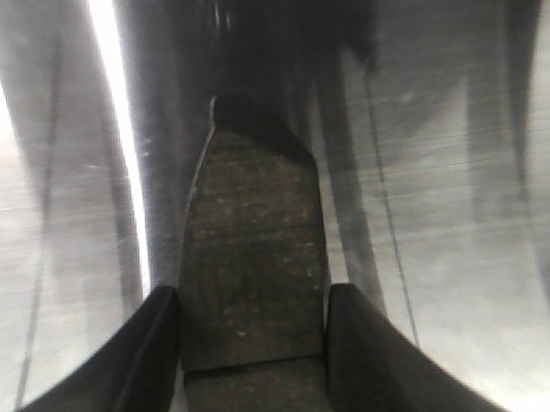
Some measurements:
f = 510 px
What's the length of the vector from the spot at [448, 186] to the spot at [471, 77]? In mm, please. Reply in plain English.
The 3D distance between the spot at [448, 186] and the spot at [471, 77] comes to 36 millimetres.
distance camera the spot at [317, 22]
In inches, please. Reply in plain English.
From where the picture was taken, the spot at [317, 22] is about 6.2 inches away.
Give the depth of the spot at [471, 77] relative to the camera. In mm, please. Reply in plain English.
The estimated depth of the spot at [471, 77] from the camera is 165 millimetres.
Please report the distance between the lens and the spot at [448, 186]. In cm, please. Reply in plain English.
The estimated depth of the spot at [448, 186] from the camera is 17.2 centimetres.
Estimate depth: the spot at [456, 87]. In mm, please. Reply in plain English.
The distance from the camera to the spot at [456, 87] is 165 millimetres.
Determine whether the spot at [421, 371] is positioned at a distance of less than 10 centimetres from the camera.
Yes
